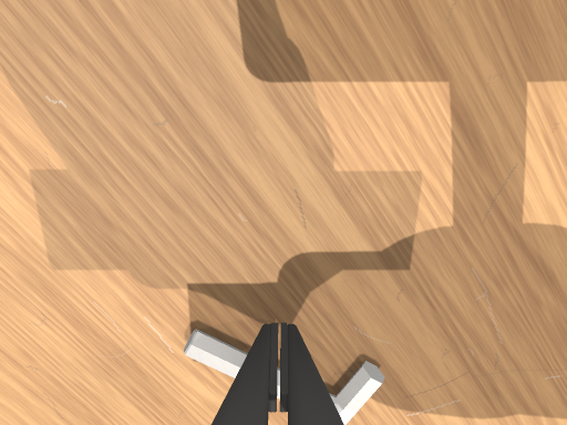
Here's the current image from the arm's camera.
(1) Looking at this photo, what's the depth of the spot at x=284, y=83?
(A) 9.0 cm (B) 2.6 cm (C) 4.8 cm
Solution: A
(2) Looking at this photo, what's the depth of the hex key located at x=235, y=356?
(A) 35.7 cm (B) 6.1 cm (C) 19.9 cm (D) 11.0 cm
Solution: D
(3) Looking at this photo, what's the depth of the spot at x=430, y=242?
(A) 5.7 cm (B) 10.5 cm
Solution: B
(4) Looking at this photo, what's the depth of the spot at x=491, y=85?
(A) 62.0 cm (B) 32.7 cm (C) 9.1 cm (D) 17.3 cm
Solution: C
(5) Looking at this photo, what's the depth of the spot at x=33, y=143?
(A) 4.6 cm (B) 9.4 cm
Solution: B
